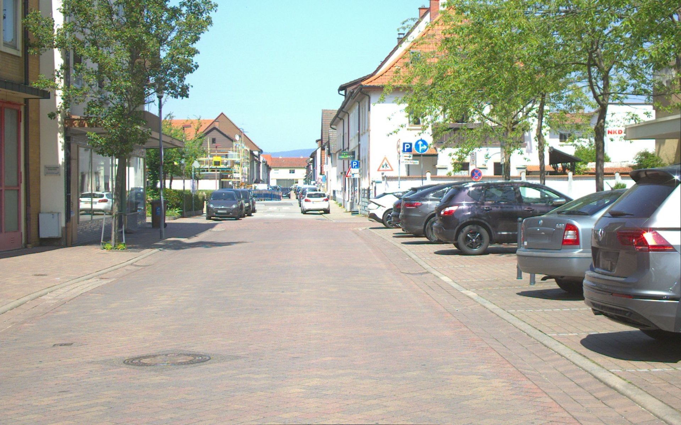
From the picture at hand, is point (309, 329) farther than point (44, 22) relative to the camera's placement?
No

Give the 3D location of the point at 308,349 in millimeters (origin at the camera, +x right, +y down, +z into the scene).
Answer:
(-281, 1337, 11550)

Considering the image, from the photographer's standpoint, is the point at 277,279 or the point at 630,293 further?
the point at 277,279

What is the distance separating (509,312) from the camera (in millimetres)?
14817

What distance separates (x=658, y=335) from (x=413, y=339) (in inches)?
132

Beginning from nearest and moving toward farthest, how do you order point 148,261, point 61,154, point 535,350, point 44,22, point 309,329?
point 535,350 < point 309,329 < point 148,261 < point 44,22 < point 61,154

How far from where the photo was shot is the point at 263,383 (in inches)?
378

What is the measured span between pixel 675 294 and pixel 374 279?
11669 millimetres

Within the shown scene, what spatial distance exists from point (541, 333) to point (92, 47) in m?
19.5

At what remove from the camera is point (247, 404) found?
8.62m

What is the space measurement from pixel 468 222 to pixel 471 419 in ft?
61.3

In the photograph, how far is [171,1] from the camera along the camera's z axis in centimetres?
2918

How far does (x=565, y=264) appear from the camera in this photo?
1547 cm

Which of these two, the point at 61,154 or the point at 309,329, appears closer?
the point at 309,329

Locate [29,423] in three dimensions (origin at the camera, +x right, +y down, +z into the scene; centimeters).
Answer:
(-206, 143, 813)

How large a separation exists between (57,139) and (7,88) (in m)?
4.97

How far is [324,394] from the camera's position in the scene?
8961mm

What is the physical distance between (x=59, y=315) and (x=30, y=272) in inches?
293

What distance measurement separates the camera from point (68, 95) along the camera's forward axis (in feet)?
101

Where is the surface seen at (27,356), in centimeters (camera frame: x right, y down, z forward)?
(-298, 141, 1167)

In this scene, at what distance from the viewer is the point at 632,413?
8.08 meters

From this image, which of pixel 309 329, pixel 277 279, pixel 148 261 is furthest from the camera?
pixel 148 261

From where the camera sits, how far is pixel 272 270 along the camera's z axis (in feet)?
74.6
